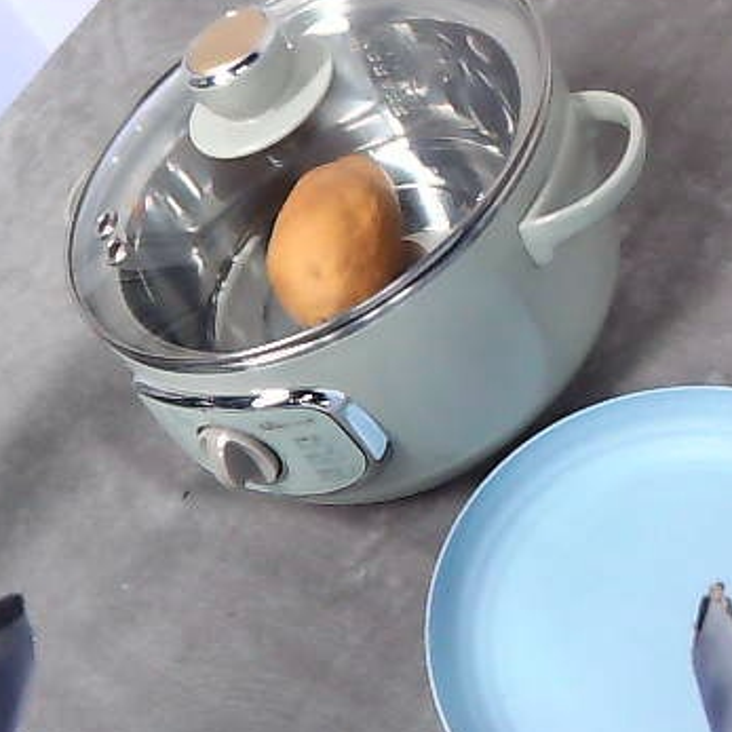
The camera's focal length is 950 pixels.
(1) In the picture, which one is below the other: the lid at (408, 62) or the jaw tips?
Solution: the jaw tips
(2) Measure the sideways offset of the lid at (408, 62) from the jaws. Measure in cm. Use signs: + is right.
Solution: 2.1
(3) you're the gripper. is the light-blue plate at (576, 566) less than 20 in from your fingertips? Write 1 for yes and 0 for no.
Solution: 1
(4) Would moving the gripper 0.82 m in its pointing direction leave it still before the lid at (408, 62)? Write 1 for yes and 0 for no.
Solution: 0
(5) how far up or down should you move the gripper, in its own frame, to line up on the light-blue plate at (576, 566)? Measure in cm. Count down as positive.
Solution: 12.9
